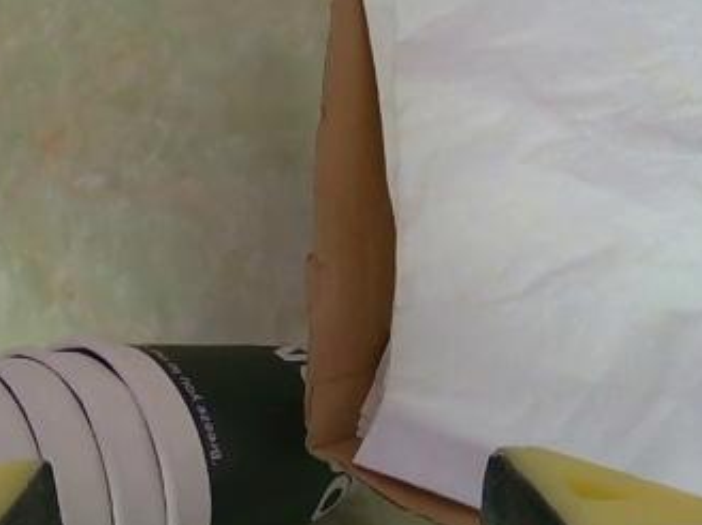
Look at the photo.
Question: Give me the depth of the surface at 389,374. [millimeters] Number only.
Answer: 275

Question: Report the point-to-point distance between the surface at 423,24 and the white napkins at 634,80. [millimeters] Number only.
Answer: 66

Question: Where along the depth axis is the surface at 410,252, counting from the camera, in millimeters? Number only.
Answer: 267

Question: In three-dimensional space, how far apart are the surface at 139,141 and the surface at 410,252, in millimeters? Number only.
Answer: 191

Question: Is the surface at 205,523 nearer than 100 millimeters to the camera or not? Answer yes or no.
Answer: No.

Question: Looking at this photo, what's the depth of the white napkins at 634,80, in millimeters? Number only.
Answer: 223

